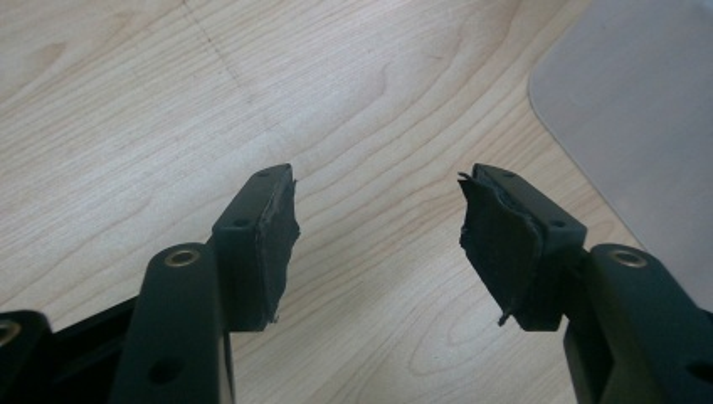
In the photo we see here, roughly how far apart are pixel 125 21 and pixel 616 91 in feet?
0.872

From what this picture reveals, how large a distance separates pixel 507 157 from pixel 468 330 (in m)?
0.088

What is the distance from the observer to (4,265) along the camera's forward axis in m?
0.156

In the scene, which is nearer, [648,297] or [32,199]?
[648,297]

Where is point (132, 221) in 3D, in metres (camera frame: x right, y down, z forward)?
(-0.102, 0.009, 0.165)

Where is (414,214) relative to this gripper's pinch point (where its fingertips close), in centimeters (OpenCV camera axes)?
(1.8, 0.4, 6.5)

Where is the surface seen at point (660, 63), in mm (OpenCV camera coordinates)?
(174, -80, 207)

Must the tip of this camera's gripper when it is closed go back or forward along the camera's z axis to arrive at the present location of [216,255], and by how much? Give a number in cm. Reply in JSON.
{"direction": "back", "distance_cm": 3.4}

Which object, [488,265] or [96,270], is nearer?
[488,265]

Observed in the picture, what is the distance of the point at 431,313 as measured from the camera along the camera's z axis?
0.167 m

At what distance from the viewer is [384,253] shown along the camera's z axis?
0.562 feet

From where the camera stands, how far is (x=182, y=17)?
0.190 metres

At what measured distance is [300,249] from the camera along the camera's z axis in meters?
0.168

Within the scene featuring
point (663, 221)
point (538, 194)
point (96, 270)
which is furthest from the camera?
point (663, 221)

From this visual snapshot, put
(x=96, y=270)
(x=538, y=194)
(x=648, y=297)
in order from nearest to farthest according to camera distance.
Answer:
(x=648, y=297)
(x=538, y=194)
(x=96, y=270)

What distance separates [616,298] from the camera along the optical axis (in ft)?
0.203

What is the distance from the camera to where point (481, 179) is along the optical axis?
0.107 m

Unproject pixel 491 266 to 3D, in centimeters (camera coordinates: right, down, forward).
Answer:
(3.6, 1.7, 9.7)

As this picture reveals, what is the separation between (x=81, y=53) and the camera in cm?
18.1

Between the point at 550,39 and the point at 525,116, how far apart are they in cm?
5.3

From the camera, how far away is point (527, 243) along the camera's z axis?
80mm

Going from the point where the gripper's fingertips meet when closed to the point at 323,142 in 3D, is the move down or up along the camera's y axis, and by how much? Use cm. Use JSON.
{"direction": "up", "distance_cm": 3.2}

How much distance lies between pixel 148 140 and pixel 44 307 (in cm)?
8.4

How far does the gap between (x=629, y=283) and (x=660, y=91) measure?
0.200 m

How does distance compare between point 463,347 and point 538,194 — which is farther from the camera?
point 463,347

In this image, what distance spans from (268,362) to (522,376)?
11.4 cm

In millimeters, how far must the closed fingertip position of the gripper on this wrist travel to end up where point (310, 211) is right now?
69
